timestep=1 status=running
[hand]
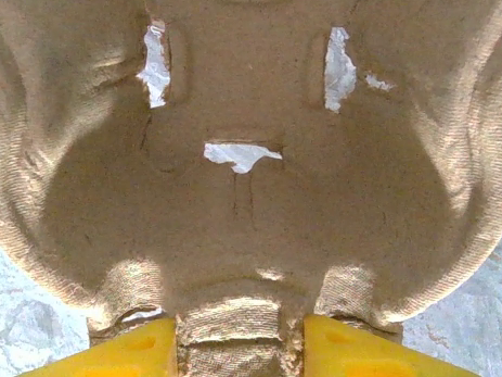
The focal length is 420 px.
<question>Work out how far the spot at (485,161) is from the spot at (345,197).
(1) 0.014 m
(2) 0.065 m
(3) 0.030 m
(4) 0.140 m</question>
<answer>3</answer>
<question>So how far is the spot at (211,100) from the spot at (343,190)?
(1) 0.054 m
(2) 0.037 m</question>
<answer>2</answer>
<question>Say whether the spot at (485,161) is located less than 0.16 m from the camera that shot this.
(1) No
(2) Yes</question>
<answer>2</answer>
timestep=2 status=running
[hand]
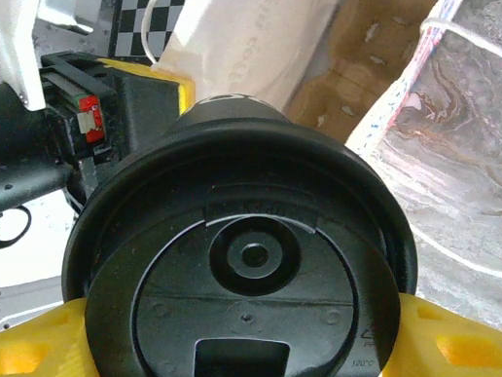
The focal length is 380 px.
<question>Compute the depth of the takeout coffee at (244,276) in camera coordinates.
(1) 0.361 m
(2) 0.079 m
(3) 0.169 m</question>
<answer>2</answer>
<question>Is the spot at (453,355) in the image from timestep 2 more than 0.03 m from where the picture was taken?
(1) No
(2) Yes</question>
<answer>2</answer>
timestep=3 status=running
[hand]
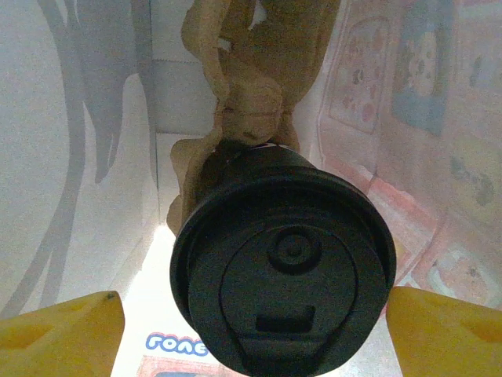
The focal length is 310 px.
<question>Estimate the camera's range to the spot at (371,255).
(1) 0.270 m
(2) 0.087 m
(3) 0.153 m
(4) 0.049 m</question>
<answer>2</answer>
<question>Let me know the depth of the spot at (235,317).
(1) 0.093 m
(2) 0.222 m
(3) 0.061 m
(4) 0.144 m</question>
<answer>1</answer>
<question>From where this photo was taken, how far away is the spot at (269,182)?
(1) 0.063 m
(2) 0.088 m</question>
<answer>2</answer>
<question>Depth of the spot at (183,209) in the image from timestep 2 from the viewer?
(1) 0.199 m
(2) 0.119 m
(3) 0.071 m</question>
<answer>3</answer>
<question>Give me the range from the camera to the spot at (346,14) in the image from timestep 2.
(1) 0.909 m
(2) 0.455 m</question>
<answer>2</answer>
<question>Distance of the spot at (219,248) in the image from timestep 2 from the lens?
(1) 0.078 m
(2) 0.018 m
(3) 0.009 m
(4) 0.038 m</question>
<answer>1</answer>
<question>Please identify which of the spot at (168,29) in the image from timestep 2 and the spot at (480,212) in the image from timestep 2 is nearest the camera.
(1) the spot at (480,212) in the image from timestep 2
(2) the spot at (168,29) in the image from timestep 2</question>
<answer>1</answer>
